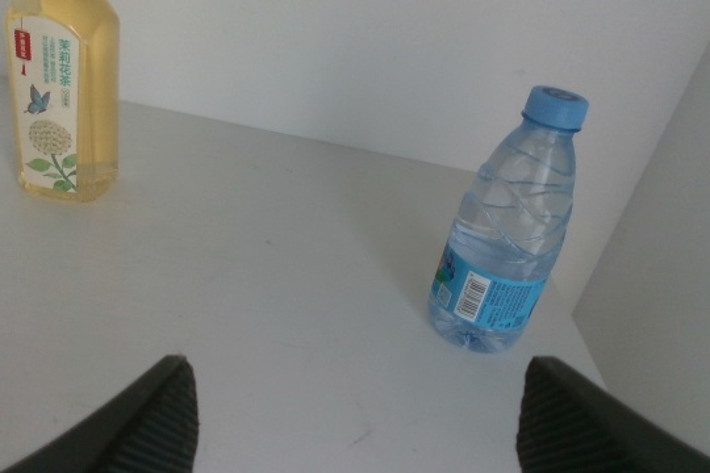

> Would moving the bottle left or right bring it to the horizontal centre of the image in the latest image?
left
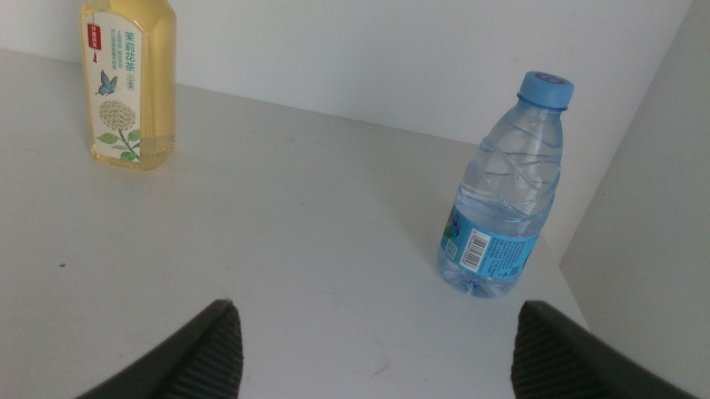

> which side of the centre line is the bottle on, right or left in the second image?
right
